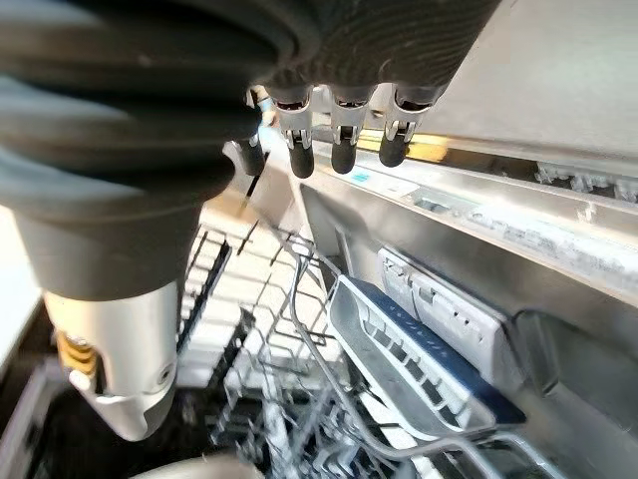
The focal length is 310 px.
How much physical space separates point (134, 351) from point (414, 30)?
106 millimetres

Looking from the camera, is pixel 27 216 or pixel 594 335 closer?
pixel 27 216

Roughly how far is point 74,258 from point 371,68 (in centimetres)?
8.1

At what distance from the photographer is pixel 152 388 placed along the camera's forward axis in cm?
10.8

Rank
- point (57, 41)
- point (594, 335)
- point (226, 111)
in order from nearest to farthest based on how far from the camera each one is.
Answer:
point (57, 41)
point (226, 111)
point (594, 335)

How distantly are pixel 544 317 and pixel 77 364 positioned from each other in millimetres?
227

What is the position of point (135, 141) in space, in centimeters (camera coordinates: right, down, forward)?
(-2.8, -1.8, 5.2)

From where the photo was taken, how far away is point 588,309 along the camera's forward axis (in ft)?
0.539

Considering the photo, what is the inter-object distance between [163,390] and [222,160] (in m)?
0.097

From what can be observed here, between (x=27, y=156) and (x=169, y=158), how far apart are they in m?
0.021

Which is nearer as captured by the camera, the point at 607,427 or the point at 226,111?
the point at 226,111

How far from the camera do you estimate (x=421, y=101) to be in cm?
10.8

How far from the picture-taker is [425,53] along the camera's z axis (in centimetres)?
7.6

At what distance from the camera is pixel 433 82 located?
0.088 m

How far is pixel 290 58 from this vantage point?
66mm

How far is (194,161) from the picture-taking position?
0.211 feet

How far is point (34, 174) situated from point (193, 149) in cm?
2.6

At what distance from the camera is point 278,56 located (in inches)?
2.41

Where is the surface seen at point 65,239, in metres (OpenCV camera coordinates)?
(-0.047, -0.003, 0.062)

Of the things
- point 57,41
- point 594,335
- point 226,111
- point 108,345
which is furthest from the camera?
point 594,335

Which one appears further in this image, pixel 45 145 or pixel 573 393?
pixel 573 393

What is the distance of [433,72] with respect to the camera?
83 millimetres

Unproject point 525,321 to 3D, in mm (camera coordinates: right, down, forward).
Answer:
(135, 42, 194)
